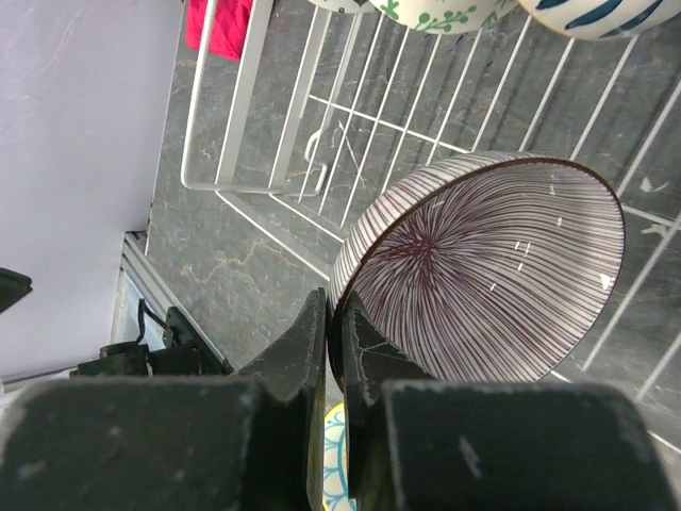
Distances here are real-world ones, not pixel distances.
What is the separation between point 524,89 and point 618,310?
14.7cm

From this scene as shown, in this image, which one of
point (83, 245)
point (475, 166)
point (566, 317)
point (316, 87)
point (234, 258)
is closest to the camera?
point (475, 166)

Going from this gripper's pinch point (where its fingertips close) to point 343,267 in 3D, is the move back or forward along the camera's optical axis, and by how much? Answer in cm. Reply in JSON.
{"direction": "back", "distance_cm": 2.6}

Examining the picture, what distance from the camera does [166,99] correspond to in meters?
0.679

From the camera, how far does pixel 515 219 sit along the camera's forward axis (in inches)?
6.29

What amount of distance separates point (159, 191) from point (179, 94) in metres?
0.152

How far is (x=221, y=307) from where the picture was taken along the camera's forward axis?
0.537 metres

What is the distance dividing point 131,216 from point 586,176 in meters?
0.762

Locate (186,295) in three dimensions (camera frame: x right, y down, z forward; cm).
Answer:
(-22.3, 5.6, 60.2)

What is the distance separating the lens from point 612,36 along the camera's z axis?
17.0 centimetres

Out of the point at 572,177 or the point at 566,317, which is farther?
the point at 566,317

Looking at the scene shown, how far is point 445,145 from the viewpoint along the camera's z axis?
304 millimetres

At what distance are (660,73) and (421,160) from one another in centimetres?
15.0

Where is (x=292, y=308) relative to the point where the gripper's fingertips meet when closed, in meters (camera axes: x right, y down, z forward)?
(-0.049, 0.037, 0.290)

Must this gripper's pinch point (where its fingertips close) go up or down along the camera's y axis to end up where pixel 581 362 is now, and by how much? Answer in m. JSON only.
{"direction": "down", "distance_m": 0.048}

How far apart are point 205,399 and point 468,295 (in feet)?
0.526

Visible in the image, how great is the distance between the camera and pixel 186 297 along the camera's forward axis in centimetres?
60.3

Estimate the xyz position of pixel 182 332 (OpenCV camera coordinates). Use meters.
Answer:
(-0.229, 0.110, 0.600)

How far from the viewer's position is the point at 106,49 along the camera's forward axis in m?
0.592

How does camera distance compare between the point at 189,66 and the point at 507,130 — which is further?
the point at 189,66

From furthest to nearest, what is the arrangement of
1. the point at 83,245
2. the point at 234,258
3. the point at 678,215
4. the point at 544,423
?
the point at 83,245 > the point at 234,258 > the point at 678,215 > the point at 544,423

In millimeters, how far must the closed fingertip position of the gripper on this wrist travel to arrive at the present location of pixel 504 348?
80

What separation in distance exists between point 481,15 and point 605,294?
0.152 m

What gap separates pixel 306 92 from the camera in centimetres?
33.7

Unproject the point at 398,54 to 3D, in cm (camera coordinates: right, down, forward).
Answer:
(4.6, -16.1, 32.9)

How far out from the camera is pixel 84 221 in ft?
2.272

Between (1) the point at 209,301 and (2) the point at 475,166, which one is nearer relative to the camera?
(2) the point at 475,166
